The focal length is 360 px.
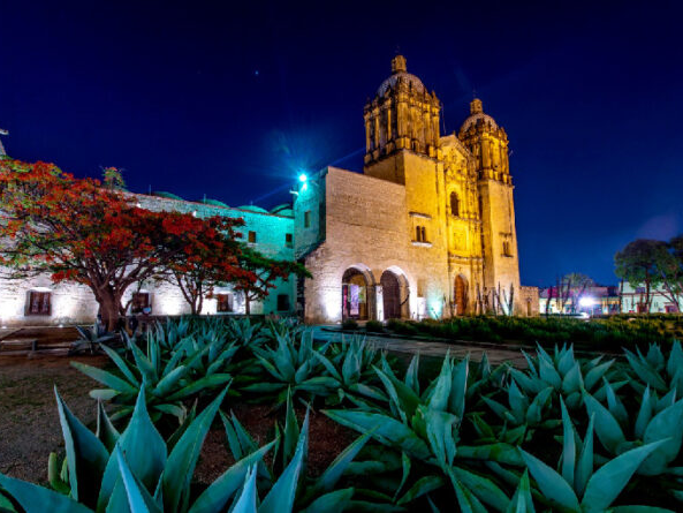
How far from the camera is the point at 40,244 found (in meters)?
6.40

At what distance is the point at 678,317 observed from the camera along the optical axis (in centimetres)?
1187

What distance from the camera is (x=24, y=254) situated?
647cm

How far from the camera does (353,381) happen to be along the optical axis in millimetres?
2863

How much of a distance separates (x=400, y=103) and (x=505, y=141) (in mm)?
10569

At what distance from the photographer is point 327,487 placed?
48.1 inches

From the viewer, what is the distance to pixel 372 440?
2.10 m

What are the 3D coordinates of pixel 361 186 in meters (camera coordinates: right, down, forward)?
(1.02, -3.62, 18.29)

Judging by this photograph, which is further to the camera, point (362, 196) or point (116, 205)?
point (362, 196)

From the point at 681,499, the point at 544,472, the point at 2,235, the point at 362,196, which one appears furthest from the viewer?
the point at 362,196

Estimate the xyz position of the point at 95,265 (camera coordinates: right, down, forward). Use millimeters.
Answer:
(-4829, 176, 6937)

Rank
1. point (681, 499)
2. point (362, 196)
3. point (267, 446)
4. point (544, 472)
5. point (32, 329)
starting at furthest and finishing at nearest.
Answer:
1. point (362, 196)
2. point (32, 329)
3. point (681, 499)
4. point (544, 472)
5. point (267, 446)

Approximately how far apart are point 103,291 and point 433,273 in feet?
55.4

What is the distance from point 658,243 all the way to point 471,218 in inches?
489

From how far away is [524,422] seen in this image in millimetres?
2183

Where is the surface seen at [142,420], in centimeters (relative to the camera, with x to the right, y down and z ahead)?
(-56, 46, 100)

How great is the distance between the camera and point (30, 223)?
657 cm

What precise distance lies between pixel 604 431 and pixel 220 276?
794 cm

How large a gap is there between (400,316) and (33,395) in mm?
16871

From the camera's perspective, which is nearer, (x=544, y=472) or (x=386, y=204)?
(x=544, y=472)

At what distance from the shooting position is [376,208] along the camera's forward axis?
18716mm

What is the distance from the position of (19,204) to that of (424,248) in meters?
17.6

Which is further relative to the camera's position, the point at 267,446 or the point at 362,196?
the point at 362,196
